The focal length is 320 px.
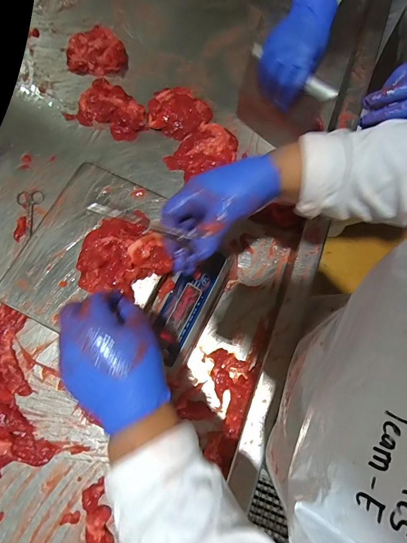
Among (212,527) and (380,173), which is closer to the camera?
(212,527)

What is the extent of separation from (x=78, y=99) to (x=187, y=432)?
0.675 meters

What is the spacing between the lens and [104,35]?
670 millimetres

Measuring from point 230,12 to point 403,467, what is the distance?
0.856m

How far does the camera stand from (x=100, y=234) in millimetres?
401

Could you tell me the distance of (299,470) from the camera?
0.228m

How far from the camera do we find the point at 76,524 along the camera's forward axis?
456 millimetres

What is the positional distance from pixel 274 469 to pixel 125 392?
0.793 ft

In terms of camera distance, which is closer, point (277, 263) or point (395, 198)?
point (395, 198)

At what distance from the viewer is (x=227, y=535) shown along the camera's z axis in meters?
0.233

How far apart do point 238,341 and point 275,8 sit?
2.343 ft

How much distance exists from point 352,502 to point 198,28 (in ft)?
2.755

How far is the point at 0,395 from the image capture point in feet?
1.616

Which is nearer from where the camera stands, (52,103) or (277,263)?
(277,263)

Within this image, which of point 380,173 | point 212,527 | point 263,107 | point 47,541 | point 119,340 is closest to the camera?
point 212,527

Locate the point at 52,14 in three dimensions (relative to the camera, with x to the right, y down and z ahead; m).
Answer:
(-0.349, -0.594, 0.731)

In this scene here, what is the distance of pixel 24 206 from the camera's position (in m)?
0.587

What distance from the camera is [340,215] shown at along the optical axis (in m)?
0.374

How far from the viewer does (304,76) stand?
47.4 cm

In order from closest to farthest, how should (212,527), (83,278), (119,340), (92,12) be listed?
(212,527)
(119,340)
(83,278)
(92,12)

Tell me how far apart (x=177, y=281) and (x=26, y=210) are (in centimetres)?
34.0

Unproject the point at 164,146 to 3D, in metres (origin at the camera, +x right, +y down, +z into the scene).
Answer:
(-0.076, -0.242, 0.615)

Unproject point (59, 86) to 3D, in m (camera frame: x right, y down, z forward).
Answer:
(-0.303, -0.389, 0.665)
